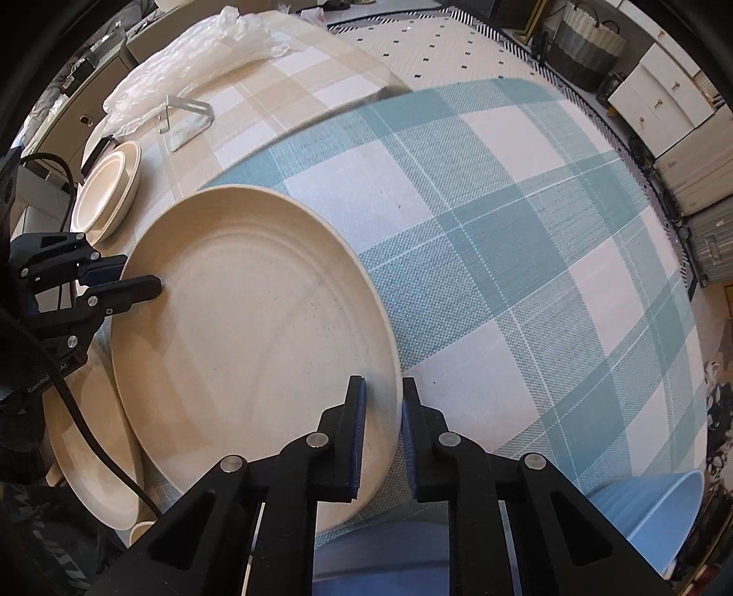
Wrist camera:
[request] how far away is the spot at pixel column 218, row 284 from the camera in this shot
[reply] Close to 13.3 centimetres.
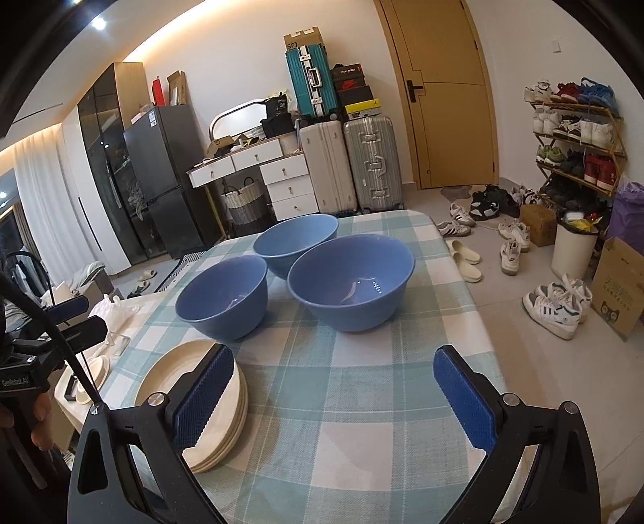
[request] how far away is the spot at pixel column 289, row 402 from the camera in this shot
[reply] Close to 24.9 centimetres.
